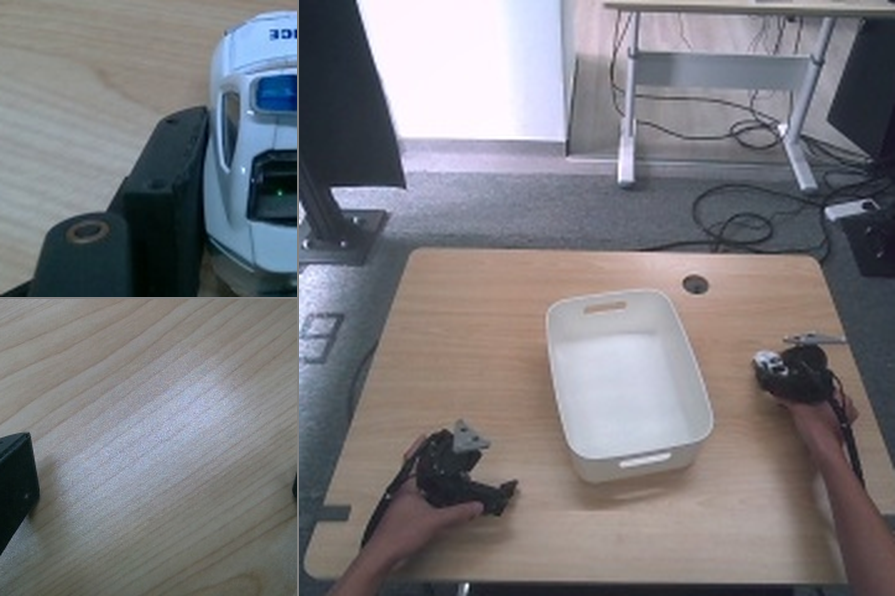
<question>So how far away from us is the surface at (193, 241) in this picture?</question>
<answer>3.1 inches</answer>
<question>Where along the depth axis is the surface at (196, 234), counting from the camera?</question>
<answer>3.2 inches</answer>
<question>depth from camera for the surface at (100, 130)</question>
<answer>4.9 inches</answer>
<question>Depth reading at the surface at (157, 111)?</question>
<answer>4.8 inches</answer>
